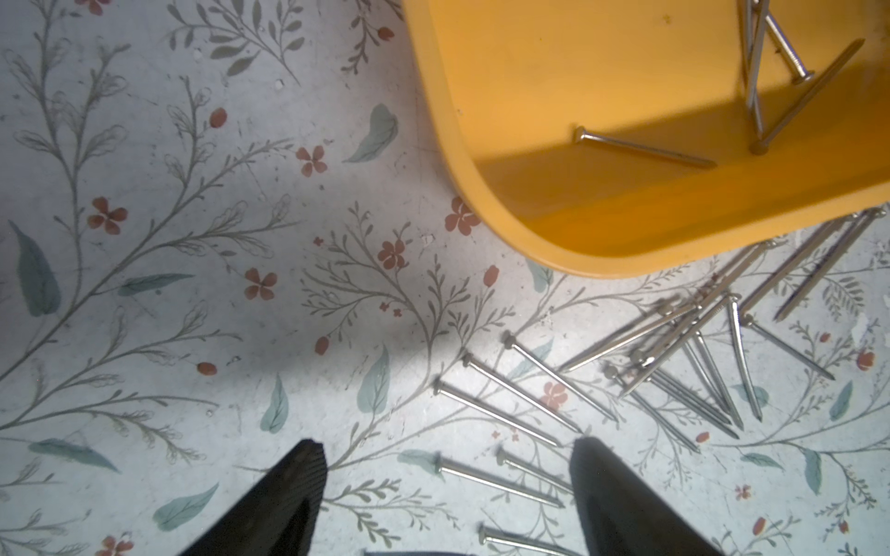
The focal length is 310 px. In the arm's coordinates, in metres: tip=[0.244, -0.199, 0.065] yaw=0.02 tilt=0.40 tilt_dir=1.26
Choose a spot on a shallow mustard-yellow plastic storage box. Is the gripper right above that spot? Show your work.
Shallow mustard-yellow plastic storage box: pixel (628, 68)
Where the gripper would land: (429, 380)
Gap right in the picture: about 0.090 m
Gap up in the picture: about 0.133 m
Picture right, in the arm's axes = (cos(yaw), sin(yaw)) = (cos(0.02), sin(0.02)) = (1.000, 0.020)
Picture up, in the arm's axes = (-sin(yaw), cos(yaw)) = (-0.020, 1.000)
Move = gap right * picture right + gap up * picture up = 0.090 * (1.000, 0.020) + 0.133 * (-0.020, 1.000) = (0.087, 0.135) m
New position = tip + move = (0.244, -0.199) + (0.087, 0.135) = (0.331, -0.064) m
Distance to move = sqrt(0.087^2 + 0.135^2) = 0.161 m
Lined up (within 0.02 m)? 0.161 >= 0.02, so no
